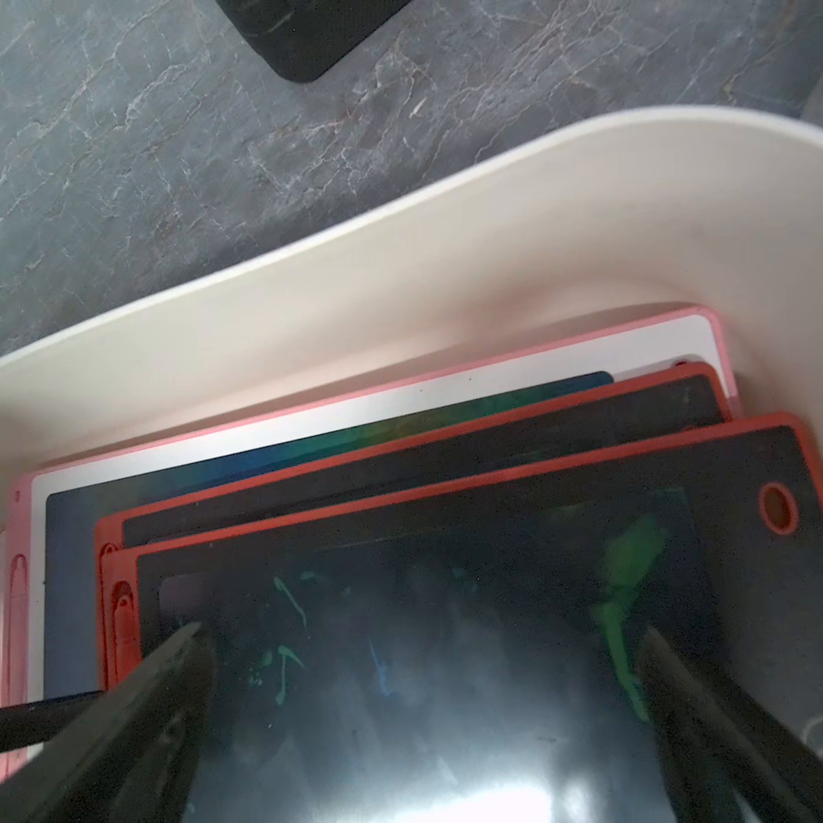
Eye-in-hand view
From the fingertips, how far forward (along the gripper axis) is the tablet at pixel (62,498)? Tell me briefly.
Answer: About 3.9 inches, forward only.
How much lateral travel brings the tool tip in line with the tablet at pixel (62,498)? Tell me briefly.
Answer: My estimate is 6.4 inches left.
